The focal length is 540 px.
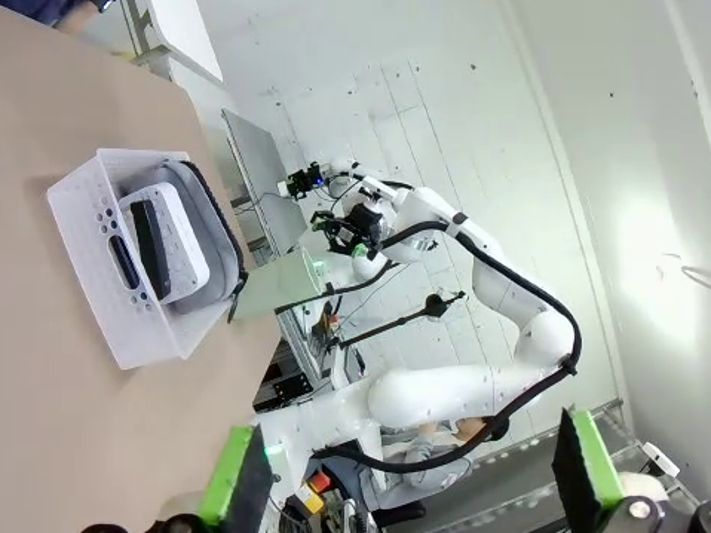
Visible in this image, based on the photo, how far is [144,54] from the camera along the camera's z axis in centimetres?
123.8

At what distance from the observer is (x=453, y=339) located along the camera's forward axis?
3575mm

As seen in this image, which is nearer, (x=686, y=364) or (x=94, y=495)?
(x=94, y=495)

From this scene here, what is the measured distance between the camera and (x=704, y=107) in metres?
1.77

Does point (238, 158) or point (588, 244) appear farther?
point (588, 244)

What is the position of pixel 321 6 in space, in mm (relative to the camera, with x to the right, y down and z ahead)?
(-232, -1697, 3245)

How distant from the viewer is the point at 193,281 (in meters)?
0.61

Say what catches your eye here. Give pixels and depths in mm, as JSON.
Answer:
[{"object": "basket", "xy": [98, 275], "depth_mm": 476}]

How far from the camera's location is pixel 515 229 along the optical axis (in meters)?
3.46

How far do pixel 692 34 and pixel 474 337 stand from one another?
2402 millimetres

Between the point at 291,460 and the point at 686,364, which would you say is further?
the point at 686,364

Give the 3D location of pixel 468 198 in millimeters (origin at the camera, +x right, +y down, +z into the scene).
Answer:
(733, -445, 3438)

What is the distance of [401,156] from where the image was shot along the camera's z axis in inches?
133.85

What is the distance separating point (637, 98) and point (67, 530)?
2.65 m

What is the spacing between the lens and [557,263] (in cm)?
348.7

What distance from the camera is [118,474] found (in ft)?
1.38

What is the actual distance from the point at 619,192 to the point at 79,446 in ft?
9.85

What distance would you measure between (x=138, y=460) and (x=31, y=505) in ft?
0.53
